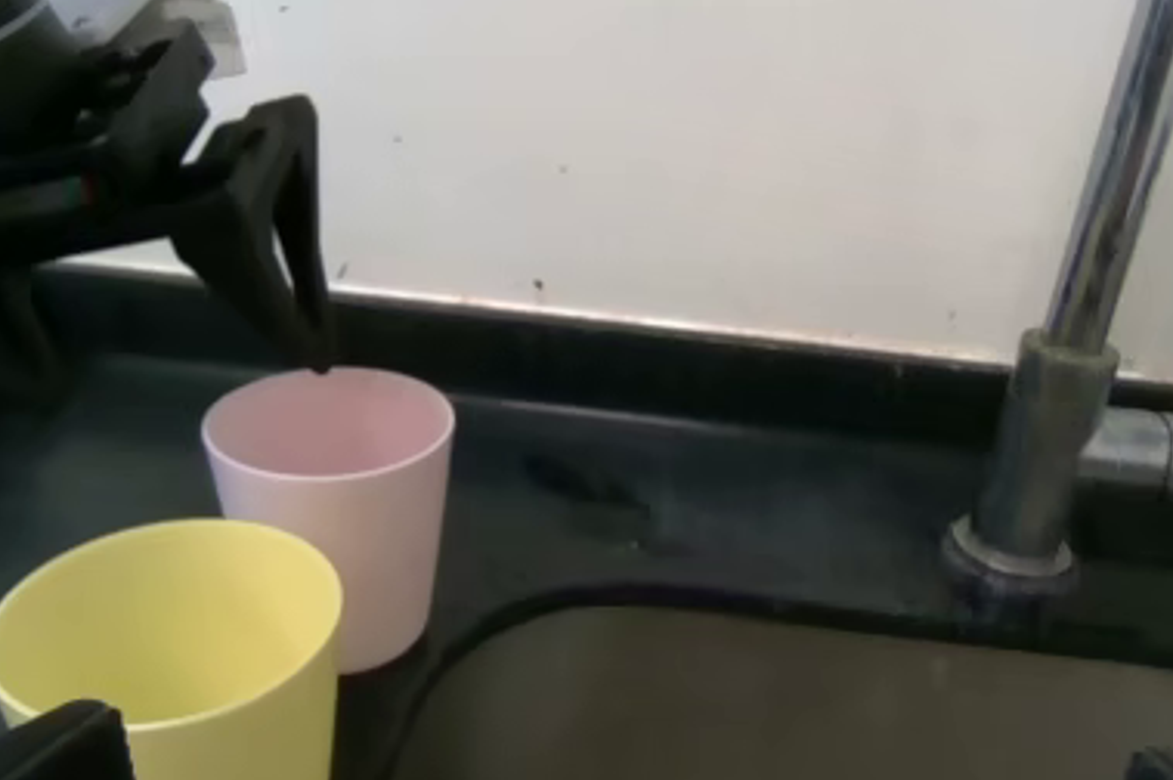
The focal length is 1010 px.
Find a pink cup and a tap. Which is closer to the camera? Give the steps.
Pink cup: at (326, 444), depth ~ 34.1 cm
Tap: at (1069, 441), depth ~ 39.7 cm
Comparison: 34.1 < 39.7
Closer: pink cup
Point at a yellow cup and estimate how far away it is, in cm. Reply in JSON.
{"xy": [174, 620], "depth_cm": 26.3}
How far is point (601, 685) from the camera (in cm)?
40.2
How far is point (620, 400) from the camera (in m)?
0.52
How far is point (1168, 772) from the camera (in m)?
0.09
